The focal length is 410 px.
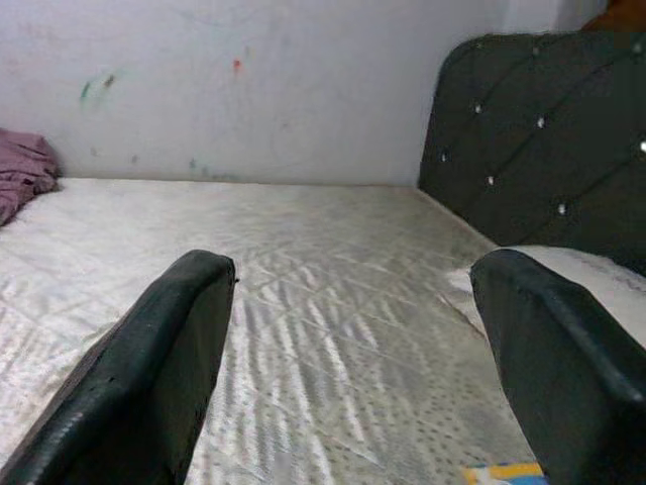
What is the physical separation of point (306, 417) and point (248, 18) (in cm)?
115.3

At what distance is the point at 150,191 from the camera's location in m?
1.247

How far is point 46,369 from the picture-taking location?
57.3 cm

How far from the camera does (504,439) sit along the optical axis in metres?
0.547

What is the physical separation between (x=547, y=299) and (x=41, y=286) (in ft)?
2.890

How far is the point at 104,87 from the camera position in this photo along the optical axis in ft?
4.038

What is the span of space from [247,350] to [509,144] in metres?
0.860

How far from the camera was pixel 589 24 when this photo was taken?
3.993 feet

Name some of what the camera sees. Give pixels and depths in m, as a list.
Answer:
- dark tufted headboard (535, 141): 0.997 m

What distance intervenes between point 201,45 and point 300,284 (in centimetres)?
84.6

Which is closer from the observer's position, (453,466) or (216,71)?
(453,466)

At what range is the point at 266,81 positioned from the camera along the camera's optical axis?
1.317 m

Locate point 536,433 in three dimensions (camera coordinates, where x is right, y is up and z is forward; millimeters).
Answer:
(41, -37, 78)

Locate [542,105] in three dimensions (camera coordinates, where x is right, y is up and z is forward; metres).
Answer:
(0.524, 0.314, 0.978)

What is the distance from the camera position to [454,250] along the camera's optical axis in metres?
1.077

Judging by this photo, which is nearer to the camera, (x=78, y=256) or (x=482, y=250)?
(x=78, y=256)

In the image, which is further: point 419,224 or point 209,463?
point 419,224

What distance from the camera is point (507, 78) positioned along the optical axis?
109.5cm
